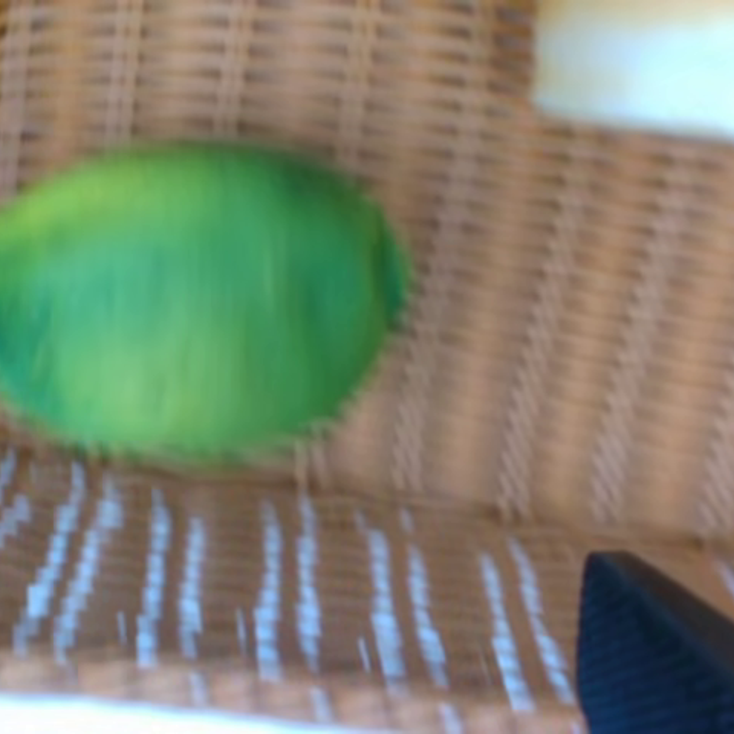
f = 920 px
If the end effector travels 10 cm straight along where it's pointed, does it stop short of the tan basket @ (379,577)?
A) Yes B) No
B) No
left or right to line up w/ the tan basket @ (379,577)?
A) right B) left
A) right
